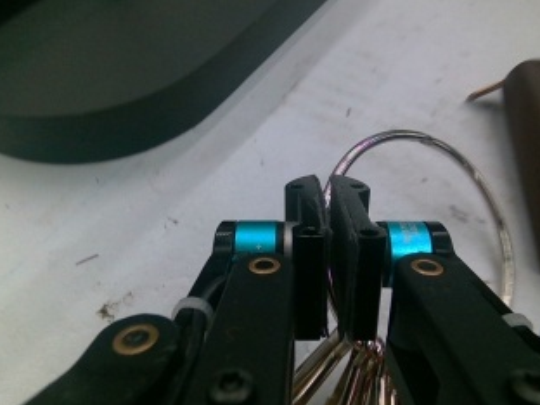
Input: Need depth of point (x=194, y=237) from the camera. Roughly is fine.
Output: about 0.15 meters
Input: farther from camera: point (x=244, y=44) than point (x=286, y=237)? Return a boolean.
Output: true
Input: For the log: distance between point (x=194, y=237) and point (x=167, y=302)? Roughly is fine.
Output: about 0.03 meters
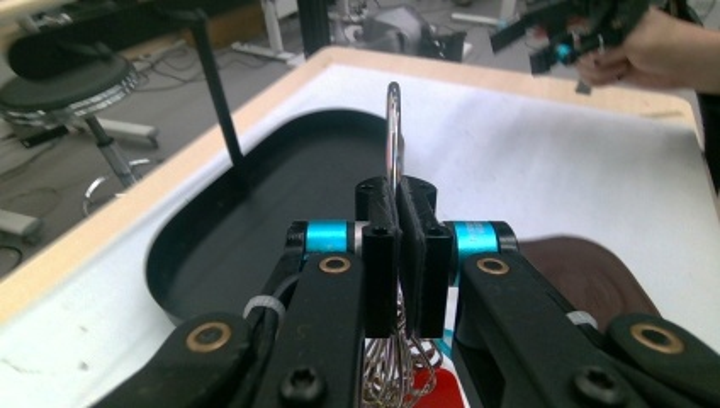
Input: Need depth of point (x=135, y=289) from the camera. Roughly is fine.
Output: about 0.31 meters
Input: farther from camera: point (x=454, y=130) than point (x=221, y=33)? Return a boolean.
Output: false
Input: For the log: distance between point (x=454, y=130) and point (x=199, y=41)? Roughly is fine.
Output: about 0.30 meters
